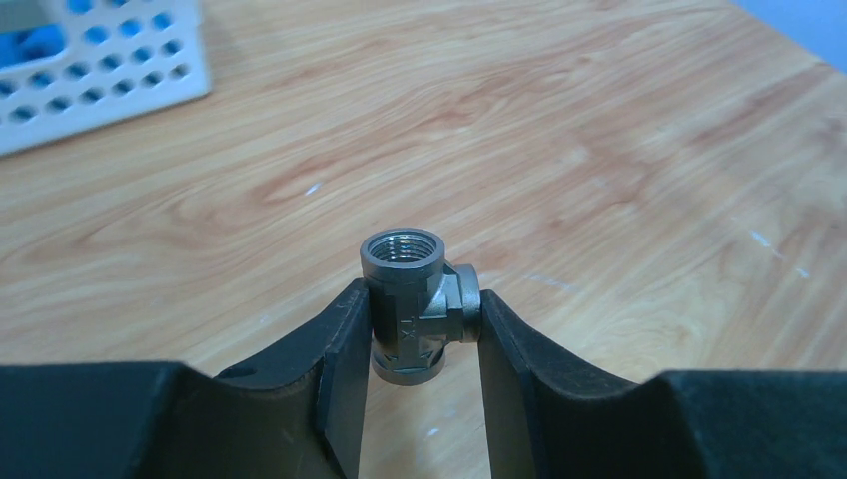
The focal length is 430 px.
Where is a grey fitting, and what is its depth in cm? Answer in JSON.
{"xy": [424, 289], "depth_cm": 12.5}
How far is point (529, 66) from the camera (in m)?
0.343
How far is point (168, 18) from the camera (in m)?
0.215
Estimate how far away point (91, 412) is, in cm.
3.2
